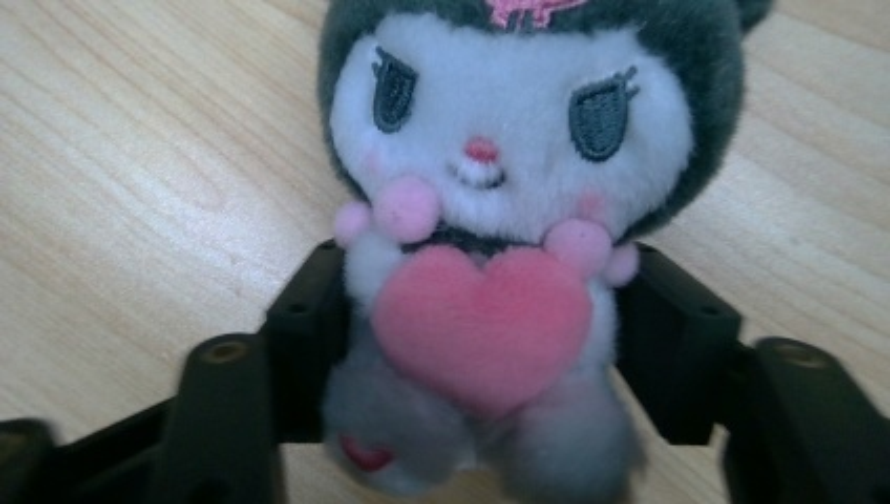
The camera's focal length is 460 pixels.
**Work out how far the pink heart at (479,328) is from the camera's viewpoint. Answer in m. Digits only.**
0.05

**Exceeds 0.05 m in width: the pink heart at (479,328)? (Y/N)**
N

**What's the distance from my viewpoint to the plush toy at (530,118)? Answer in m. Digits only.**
0.06

